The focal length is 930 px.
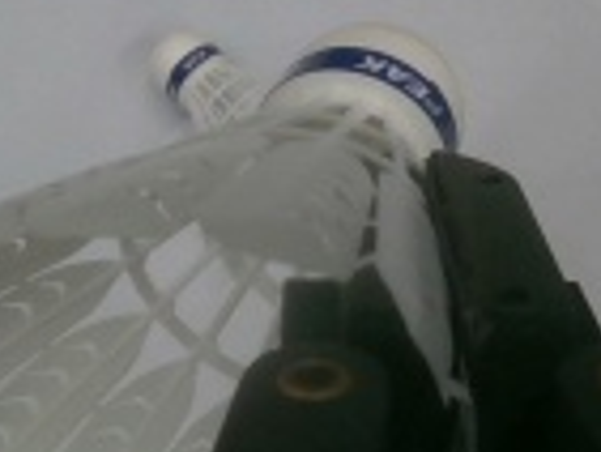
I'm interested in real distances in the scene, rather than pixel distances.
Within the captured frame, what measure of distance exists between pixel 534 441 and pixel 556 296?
0.01m

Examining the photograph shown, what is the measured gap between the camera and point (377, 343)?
0.281 ft

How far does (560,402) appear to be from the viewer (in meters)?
0.07

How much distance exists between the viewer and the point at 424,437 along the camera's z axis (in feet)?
0.26

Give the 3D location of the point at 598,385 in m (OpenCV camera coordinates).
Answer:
(0.023, 0.012, 0.071)

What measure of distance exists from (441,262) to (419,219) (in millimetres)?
13

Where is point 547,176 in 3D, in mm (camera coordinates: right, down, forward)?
(102, -20, 376)

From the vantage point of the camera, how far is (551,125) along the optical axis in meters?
0.38

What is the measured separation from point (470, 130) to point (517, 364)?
0.996 ft

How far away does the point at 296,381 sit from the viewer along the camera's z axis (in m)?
0.07

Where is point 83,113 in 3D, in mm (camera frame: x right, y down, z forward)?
(-80, -42, 340)

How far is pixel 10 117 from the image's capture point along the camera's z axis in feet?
1.09

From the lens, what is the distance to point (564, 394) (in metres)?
0.07

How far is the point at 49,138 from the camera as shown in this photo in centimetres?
33.5

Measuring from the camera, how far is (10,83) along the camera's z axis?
1.102 ft

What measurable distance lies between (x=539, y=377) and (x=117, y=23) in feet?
0.98
